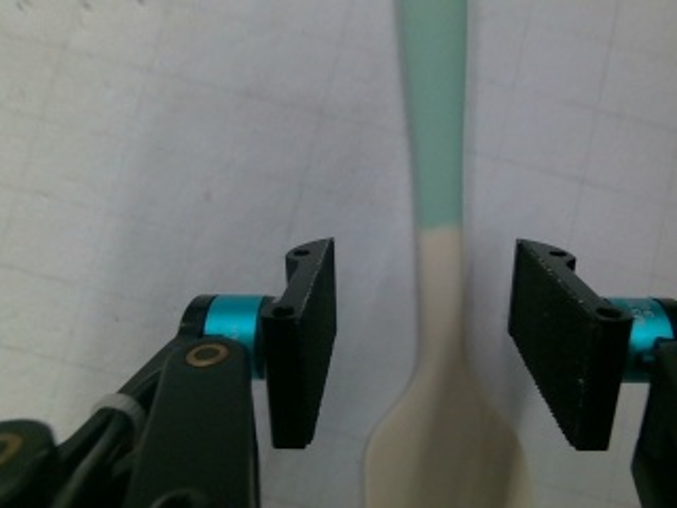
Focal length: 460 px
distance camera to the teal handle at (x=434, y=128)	12.2 cm
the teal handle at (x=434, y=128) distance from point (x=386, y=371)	6.6 cm
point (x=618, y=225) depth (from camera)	11.8 cm
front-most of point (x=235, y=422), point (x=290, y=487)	Point (x=235, y=422)
